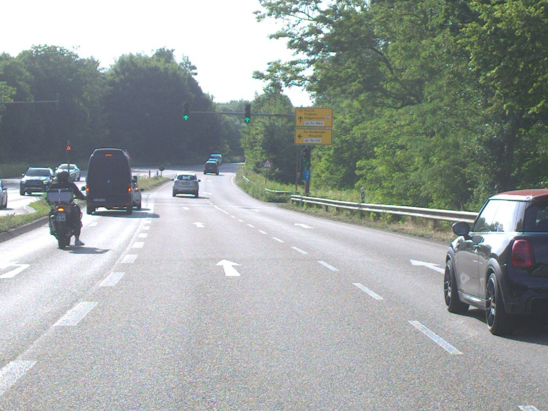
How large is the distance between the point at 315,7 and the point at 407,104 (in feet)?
25.9

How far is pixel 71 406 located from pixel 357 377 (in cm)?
253

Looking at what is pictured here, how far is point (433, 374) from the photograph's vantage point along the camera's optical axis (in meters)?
11.6

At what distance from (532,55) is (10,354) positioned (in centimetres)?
2277

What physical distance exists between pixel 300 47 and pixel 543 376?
5776 centimetres

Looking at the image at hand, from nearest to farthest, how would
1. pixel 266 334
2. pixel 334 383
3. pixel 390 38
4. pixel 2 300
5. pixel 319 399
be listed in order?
1. pixel 319 399
2. pixel 334 383
3. pixel 266 334
4. pixel 2 300
5. pixel 390 38

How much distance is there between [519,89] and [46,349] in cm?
2598

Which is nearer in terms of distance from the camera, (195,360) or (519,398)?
(519,398)

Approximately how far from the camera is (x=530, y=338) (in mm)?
13286

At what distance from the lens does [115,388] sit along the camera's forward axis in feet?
35.5

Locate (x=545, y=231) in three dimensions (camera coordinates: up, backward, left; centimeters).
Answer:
(-24, -1345, -251)

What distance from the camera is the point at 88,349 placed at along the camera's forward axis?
13243mm

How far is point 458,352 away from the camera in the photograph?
13.0 meters

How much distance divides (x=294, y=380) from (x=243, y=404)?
4.10 ft

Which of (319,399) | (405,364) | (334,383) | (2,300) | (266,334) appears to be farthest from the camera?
(2,300)

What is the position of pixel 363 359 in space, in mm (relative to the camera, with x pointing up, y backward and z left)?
(-1322, -12609, -772)

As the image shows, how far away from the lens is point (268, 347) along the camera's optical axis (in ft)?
43.9

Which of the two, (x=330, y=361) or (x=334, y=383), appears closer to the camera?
(x=334, y=383)

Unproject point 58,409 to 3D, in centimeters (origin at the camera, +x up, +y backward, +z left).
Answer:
(-136, -974, 143)

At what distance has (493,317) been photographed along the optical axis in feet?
51.9

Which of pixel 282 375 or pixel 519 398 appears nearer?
pixel 519 398

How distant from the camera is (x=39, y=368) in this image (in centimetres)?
1192

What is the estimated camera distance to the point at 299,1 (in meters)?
70.2
